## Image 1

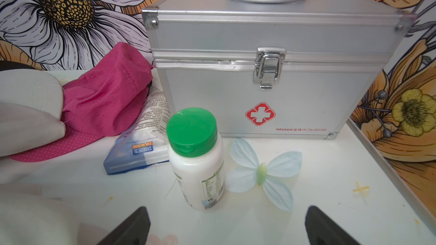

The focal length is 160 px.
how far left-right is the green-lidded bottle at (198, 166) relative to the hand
2.4 cm left
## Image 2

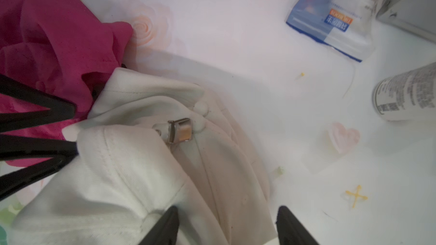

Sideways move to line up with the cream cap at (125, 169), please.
5.5 cm left
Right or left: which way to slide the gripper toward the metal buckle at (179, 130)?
left
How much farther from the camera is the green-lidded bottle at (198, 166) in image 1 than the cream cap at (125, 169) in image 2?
4.1 cm
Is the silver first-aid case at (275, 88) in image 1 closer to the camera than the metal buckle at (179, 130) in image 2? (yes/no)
no
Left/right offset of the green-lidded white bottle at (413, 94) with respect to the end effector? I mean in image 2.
16.7 cm right
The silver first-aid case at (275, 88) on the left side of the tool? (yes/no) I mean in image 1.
no
